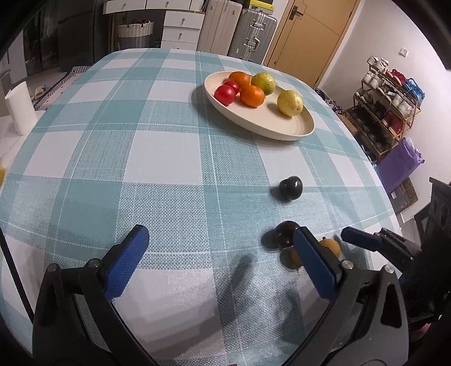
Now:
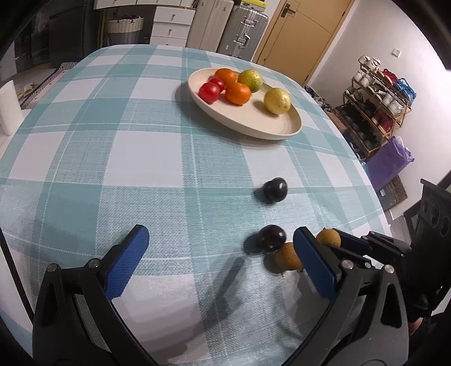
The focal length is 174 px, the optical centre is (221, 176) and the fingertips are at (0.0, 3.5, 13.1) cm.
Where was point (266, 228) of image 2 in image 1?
[282, 224]
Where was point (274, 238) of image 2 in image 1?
[290, 234]
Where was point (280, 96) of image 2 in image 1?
[293, 98]
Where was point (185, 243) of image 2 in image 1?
[205, 238]
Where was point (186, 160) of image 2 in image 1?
[205, 159]
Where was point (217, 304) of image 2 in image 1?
[234, 298]
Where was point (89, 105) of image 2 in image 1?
[106, 107]
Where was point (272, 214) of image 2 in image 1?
[288, 212]
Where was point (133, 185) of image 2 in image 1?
[153, 182]
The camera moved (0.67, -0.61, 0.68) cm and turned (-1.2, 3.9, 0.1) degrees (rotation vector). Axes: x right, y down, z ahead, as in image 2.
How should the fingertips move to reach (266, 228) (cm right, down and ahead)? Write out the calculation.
Match in image 1: (282, 224)
Lens distortion: too large to triangulate
Depth ≈ 15.4 cm
Right of the camera ≈ 4.2 cm
Down from the camera ≈ 4.8 cm
From the fingertips = (right, down, depth) - fingertips = (4.2, 4.8, 15.4) - (0.0, 3.5, 13.1) = (4.2, 1.3, 2.3) cm
If I closed now, would that point be between the fingertips? no
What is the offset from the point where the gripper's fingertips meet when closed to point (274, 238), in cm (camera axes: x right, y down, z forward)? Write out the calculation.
Match in image 1: (290, 234)
Lens distortion: too large to triangulate
Depth ≈ 14.4 cm
Right of the camera ≈ 4.8 cm
Down from the camera ≈ 5.6 cm
From the fingertips = (right, down, depth) - fingertips = (4.8, 5.6, 14.4) - (0.0, 3.5, 13.1) = (4.8, 2.1, 1.3) cm
If I closed now, would that point be between the fingertips? no
